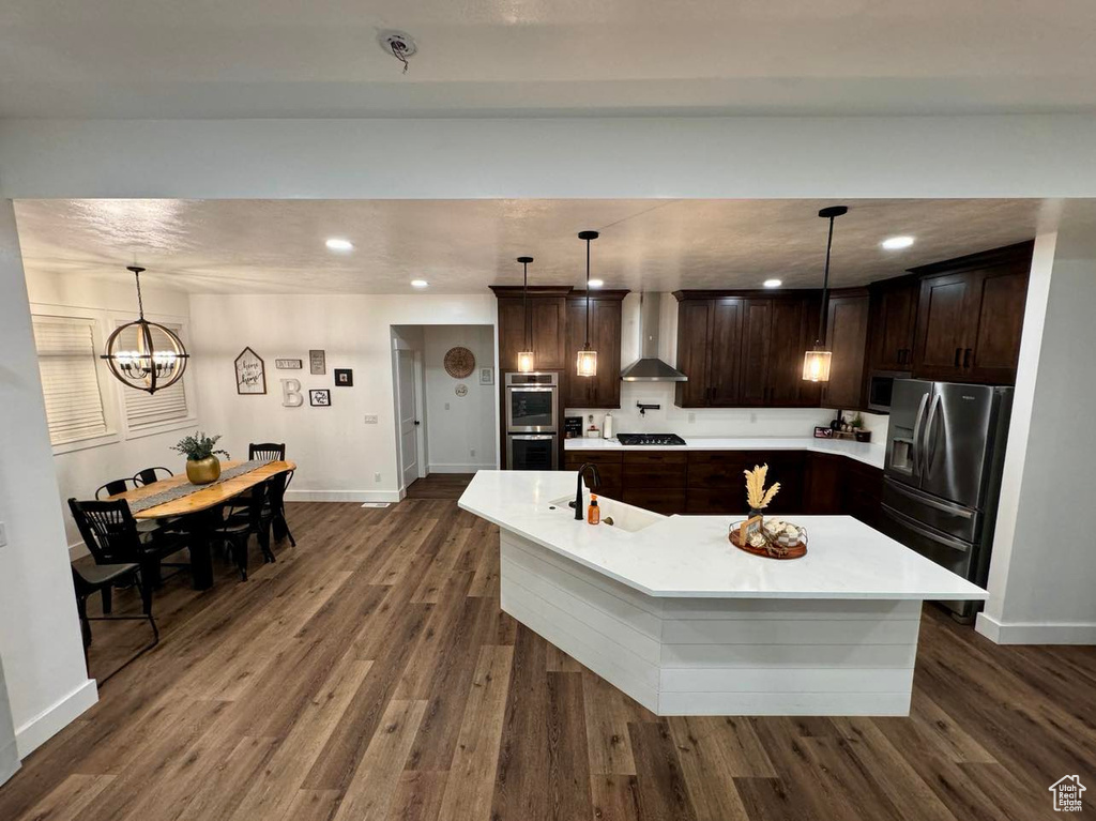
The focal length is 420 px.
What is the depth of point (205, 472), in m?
3.865
